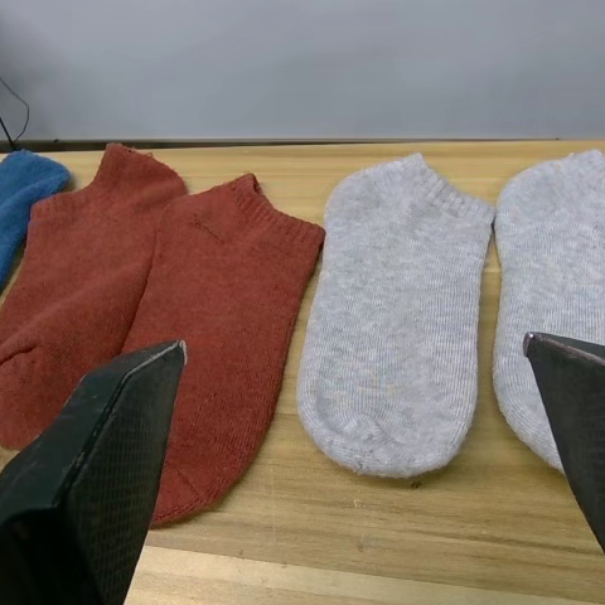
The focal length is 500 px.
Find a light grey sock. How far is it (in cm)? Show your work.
Position in the image: (387, 366)
Edge pixels: (312, 306), (477, 322)
Apparent span = √((477 - 312)² + (322 - 306)²) = 166 px
Physical span ≈ 7.9 cm
Distance = focal length × physical span / apparent span = 500 × 7.9 / 166 = 23.8 cm
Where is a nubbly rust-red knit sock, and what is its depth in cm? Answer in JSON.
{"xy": [66, 315], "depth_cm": 25.1}
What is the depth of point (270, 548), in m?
0.199
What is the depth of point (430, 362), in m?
0.221
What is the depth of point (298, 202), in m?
0.307
